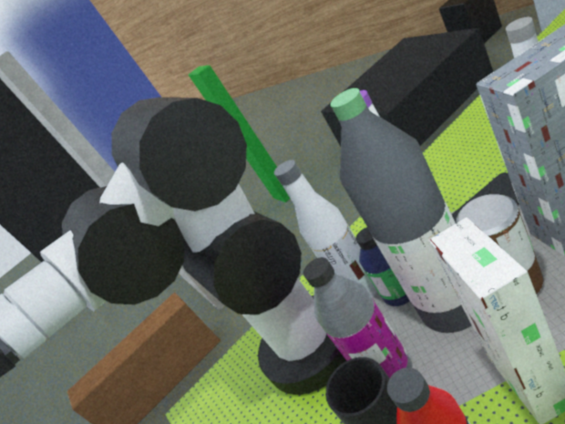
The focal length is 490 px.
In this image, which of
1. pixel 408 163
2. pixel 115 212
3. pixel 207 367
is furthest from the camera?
pixel 207 367

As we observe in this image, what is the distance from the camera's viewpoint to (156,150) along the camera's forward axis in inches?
17.78

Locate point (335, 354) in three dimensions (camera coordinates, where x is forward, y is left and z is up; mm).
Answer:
(603, -67, -177)

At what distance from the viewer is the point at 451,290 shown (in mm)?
535

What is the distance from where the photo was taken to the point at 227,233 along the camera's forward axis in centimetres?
51.5

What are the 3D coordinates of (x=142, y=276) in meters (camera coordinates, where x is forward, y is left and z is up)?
(0.520, 0.147, -0.068)

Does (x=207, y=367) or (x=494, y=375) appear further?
(x=207, y=367)

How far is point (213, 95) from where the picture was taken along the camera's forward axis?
236.1 centimetres

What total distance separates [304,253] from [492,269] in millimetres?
1868

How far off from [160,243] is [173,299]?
1566 millimetres

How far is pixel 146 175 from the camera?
1.482ft

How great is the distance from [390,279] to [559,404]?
0.24m

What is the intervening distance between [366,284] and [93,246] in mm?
366

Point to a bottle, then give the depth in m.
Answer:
(354, 318), 0.495 m

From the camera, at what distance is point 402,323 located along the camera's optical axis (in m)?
0.63

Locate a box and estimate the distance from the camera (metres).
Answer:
(506, 317), 0.372 metres

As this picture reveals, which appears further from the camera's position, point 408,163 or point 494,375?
point 494,375

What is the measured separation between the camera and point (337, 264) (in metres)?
0.65

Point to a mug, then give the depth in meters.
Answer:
(360, 392), 0.545 meters

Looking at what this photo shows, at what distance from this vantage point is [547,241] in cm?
58.7
